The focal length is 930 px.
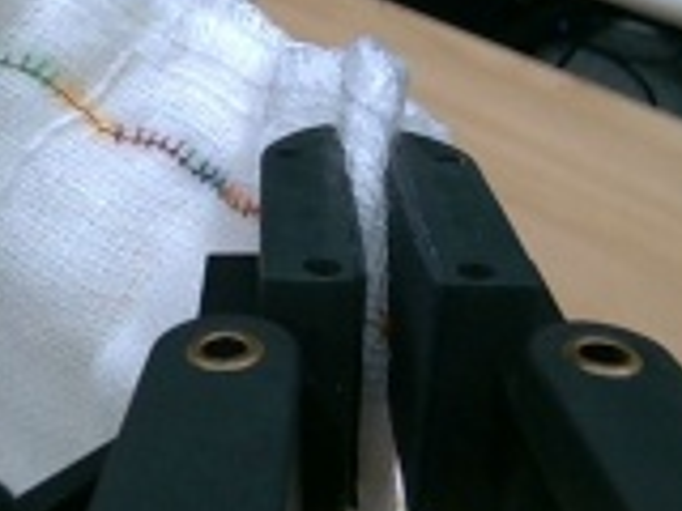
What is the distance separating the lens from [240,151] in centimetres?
14.1

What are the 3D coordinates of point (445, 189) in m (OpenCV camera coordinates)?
(0.010, -0.007, 0.094)

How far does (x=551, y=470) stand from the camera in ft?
0.224

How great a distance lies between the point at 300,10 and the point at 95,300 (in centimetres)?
46.2

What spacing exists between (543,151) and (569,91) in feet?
0.211

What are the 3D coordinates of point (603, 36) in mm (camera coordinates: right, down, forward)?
(553, -468, 1967)

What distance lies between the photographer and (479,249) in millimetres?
84

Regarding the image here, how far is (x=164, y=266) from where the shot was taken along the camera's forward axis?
5.48 inches

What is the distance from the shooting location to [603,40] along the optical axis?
1.956m

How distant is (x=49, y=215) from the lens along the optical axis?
14.3cm

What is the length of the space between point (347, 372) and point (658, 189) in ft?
1.338

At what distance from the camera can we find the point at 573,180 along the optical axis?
457mm

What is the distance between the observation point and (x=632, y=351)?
0.072 metres

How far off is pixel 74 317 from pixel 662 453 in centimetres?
10.0

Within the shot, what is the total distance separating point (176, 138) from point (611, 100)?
418 mm

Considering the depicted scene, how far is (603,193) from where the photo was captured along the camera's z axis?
451 millimetres

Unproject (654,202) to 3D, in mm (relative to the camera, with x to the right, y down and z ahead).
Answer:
(147, -26, 447)

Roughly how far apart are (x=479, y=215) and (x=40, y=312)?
0.268 feet
